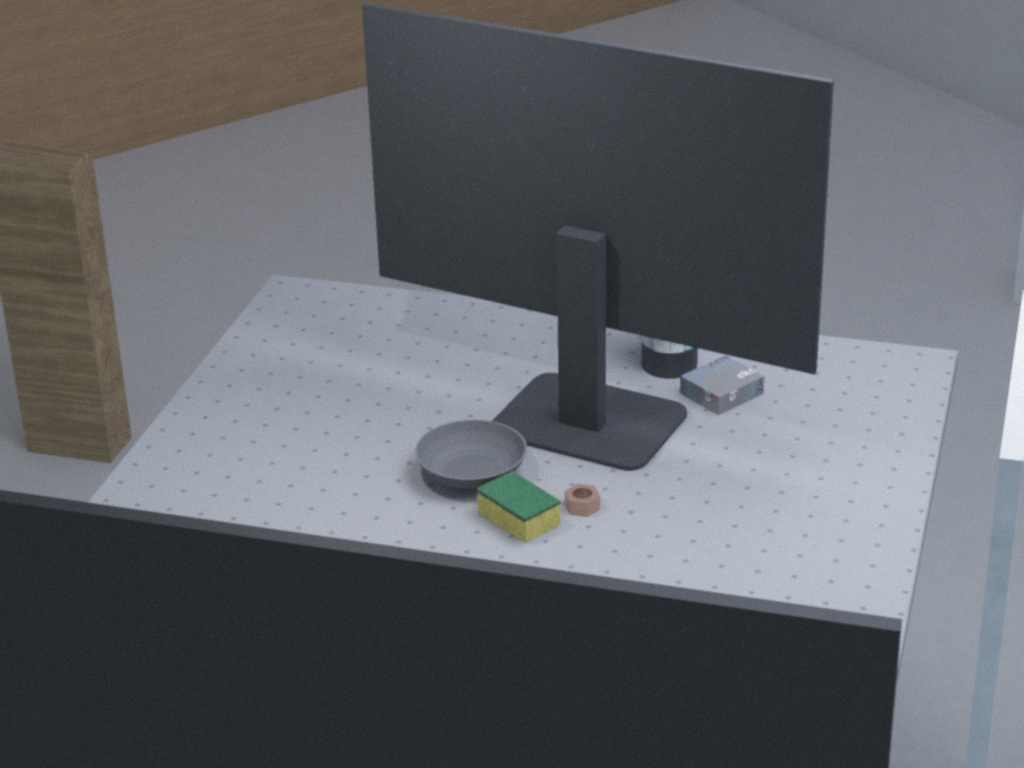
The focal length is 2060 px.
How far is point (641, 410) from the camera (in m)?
2.663
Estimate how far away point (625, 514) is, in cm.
247.6
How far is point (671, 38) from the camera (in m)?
6.224
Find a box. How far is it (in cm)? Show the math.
Pixel: (722, 385)
Endpoints: (690, 399), (753, 371)
Size in pixels = √((753 - 690)² + (399 - 371)²) = 69 px
Physical size ≈ 9.2 cm
Depth = focal length · physical size / size in pixels = 2060 · 9.2 / 69 = 274.7 cm
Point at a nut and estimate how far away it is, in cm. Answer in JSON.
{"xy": [582, 500], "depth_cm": 246.8}
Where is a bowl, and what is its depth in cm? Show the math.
Pixel: (470, 452)
Endpoints: (415, 454), (525, 454)
Size in pixels = 525 - 415 = 110 px
Physical size ≈ 13.6 cm
Depth = focal length · physical size / size in pixels = 2060 · 13.6 / 110 = 254.7 cm
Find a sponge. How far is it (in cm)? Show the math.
Pixel: (519, 506)
Endpoints: (484, 485), (553, 528)
Size in pixels = √((553 - 484)² + (528 - 485)²) = 81 px
Physical size ≈ 10.0 cm
Depth = focal length · physical size / size in pixels = 2060 · 10.0 / 81 = 254.3 cm
